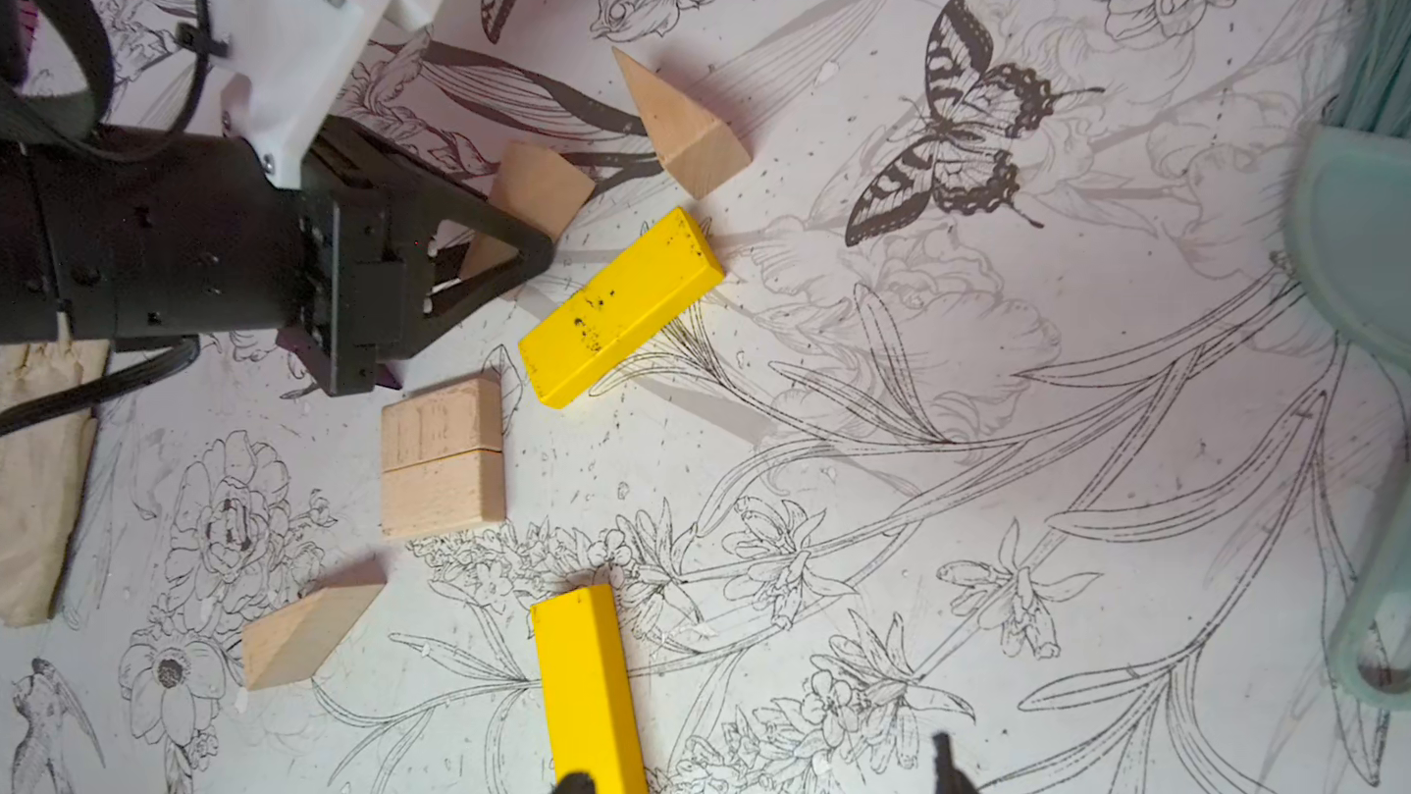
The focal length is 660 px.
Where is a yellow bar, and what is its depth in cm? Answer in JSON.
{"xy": [575, 620], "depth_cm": 25.2}
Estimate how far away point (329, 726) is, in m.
0.32
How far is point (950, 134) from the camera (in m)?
0.24
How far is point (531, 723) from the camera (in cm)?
27.2
